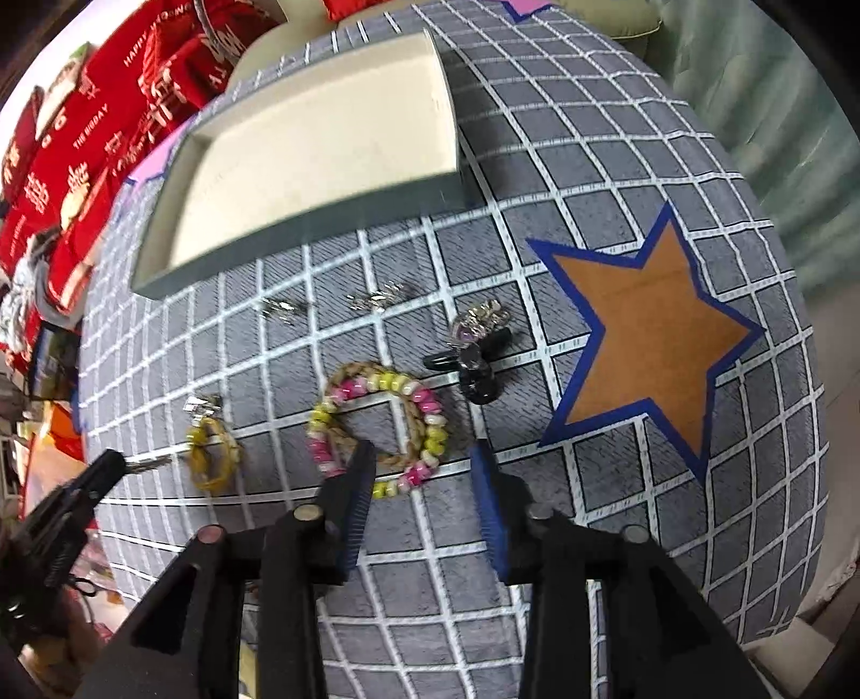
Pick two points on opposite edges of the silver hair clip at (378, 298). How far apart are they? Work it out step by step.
True size ≈ 3.3 cm
Endpoints: (349, 307), (405, 290)
Size in pixels = √((405 − 349)² + (307 − 290)²) = 59 px
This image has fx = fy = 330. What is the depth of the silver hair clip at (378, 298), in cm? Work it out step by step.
Depth = focal length × true size / size in pixels = 330 × 3.3 / 59 = 18.5 cm
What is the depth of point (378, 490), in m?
0.16
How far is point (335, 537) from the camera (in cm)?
7.2
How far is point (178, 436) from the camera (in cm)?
20.4
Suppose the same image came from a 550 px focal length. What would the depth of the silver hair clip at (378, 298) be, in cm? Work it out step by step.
Depth = focal length × true size / size in pixels = 550 × 3.3 / 59 = 30.8 cm
